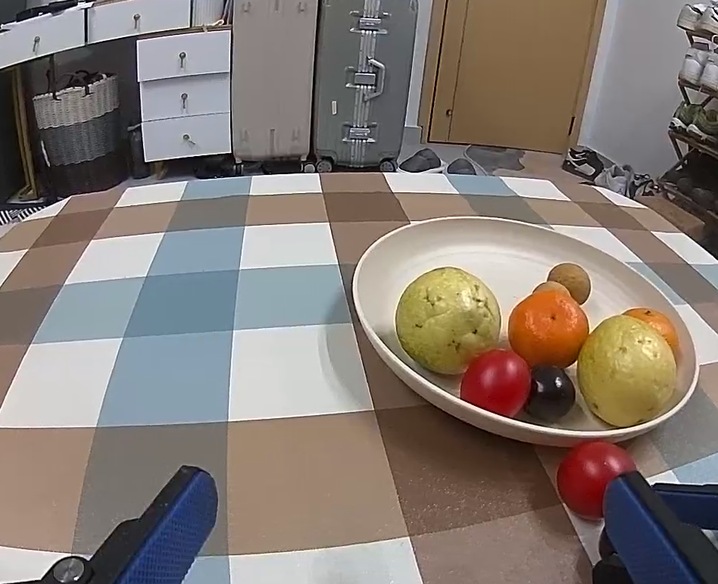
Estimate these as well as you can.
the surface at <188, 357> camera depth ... 0.227 m
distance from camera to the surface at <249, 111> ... 1.591 m
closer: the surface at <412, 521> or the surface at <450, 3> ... The surface at <412, 521>
